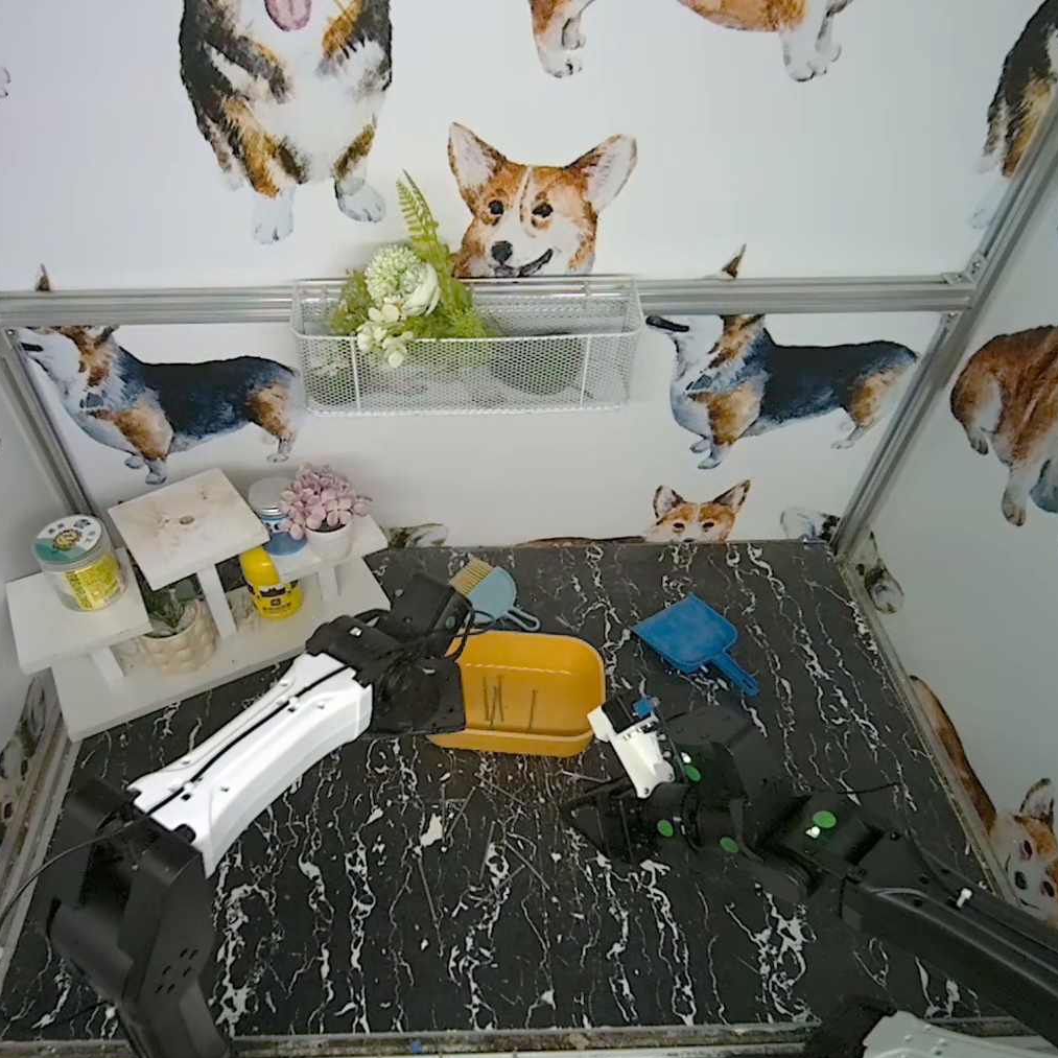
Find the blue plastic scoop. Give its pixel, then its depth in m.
(692, 634), 1.135 m
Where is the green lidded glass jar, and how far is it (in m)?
(76, 551), 0.902 m
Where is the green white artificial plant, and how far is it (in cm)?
(401, 296), 80.4 cm
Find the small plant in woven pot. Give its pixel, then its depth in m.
(180, 640), 1.024 m
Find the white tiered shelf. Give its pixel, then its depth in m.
(195, 604), 1.051 m
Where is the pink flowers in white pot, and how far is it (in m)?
(319, 507), 0.929 m
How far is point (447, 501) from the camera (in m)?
1.232
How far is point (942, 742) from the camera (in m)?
1.064
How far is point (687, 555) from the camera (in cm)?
124.3
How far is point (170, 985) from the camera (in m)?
0.481
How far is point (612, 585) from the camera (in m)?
1.200
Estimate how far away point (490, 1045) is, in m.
0.806
